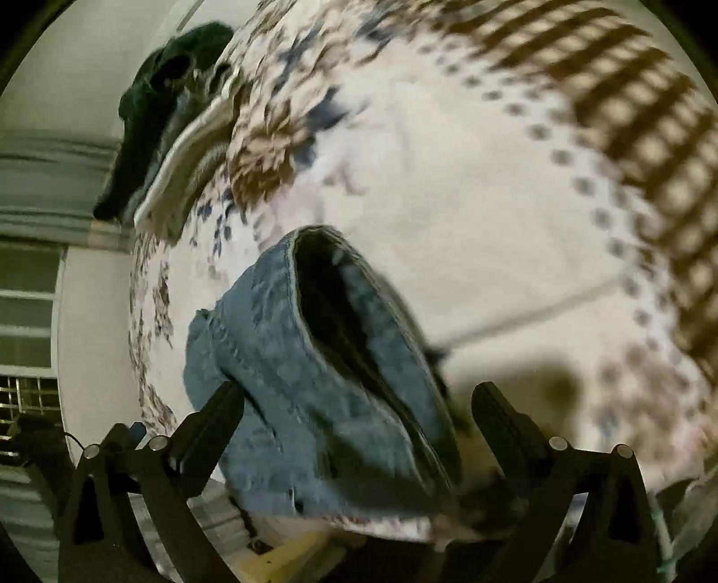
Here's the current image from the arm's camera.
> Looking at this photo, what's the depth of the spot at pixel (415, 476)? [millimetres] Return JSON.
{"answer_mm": 114}
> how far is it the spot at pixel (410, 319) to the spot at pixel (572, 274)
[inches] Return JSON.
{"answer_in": 4}
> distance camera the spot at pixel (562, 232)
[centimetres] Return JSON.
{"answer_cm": 11}
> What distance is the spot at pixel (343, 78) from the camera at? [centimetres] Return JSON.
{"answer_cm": 18}
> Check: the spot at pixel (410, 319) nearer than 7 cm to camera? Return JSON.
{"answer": false}
